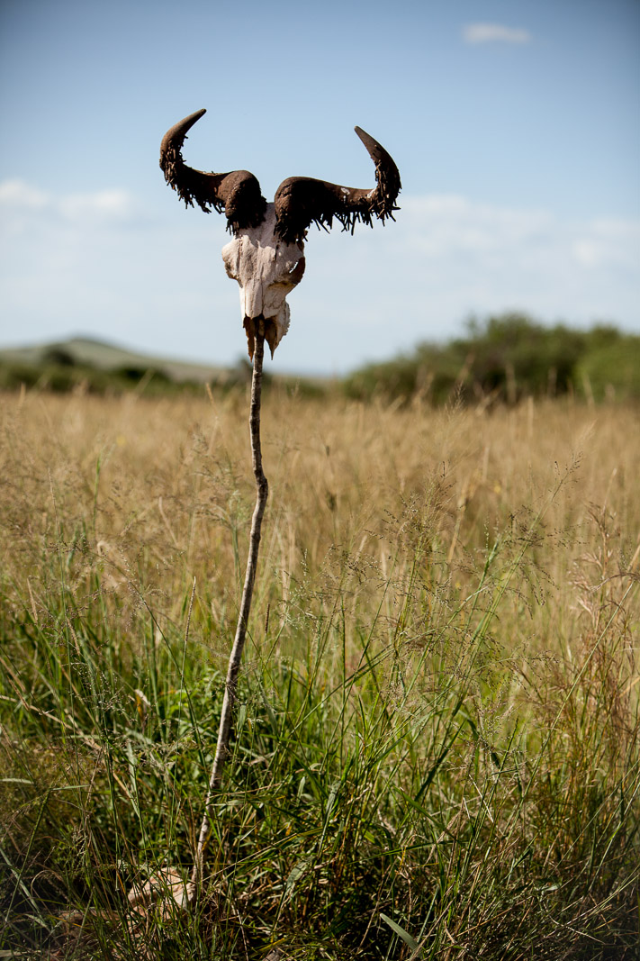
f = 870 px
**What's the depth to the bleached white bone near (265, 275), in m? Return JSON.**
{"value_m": 2.52}

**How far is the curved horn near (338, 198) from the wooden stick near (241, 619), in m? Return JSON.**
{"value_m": 1.28}

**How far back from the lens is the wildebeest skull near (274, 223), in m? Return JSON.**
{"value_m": 2.56}

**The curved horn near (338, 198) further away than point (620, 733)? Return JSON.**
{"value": false}

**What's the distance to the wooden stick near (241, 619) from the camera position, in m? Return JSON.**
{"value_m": 2.65}

